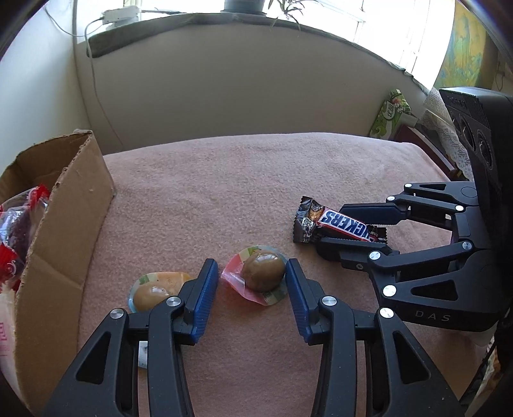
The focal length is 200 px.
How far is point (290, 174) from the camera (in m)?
0.189
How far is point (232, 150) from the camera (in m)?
0.201
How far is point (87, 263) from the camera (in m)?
0.103
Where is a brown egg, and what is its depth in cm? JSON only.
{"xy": [262, 271], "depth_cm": 11.2}
